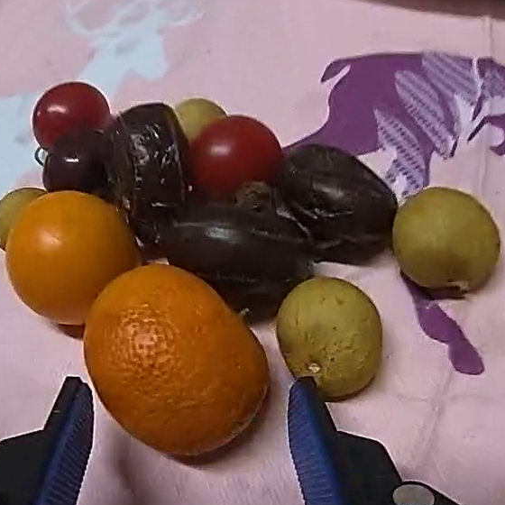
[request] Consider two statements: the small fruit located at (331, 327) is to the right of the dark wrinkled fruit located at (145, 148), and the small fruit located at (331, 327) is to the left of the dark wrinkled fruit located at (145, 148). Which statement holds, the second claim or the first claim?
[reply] The first claim.
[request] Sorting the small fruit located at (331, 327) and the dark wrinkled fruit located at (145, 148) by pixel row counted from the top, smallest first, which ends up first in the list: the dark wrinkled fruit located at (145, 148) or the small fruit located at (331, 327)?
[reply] The dark wrinkled fruit.
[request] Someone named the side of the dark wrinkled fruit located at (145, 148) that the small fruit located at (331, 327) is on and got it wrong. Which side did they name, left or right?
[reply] Left.
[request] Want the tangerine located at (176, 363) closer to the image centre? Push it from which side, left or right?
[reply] Left.
